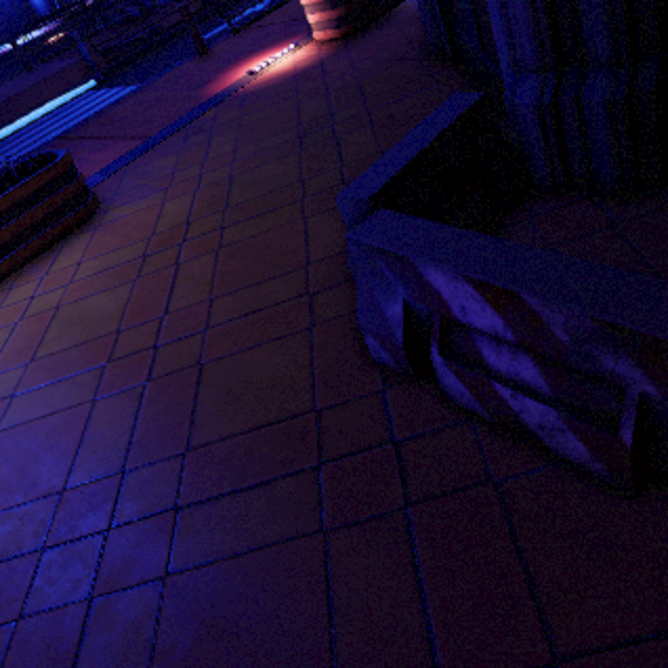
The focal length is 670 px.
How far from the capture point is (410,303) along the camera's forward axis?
375 centimetres

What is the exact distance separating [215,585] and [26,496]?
1.82 metres

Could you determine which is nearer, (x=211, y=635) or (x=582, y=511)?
(x=582, y=511)

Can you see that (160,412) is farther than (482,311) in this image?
Yes

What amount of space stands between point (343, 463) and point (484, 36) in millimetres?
4605

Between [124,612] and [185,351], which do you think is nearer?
[124,612]

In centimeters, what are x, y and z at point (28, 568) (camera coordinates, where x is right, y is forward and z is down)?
(-179, 402, 136)

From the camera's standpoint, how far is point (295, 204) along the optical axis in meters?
6.61

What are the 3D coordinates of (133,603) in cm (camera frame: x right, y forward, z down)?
(-103, 354, 138)

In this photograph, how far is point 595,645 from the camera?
2.62 metres

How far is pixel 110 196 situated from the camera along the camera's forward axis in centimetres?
888

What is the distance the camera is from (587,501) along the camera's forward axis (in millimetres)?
3077

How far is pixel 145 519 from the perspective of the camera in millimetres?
3978

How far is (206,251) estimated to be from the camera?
6.50 metres

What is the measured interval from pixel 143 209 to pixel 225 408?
4366 mm

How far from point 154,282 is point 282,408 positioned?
2670mm

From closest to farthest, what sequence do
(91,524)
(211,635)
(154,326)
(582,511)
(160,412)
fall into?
1. (582,511)
2. (211,635)
3. (91,524)
4. (160,412)
5. (154,326)

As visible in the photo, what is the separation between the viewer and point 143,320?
19.2 feet

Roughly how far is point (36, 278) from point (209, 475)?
4.56 m

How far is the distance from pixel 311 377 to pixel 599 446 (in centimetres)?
198

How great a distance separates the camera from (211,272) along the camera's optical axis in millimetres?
6124

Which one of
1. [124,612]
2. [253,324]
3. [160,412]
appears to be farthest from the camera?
[253,324]

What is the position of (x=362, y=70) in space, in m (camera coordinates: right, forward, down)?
(0.40, 9.30, -3.75)
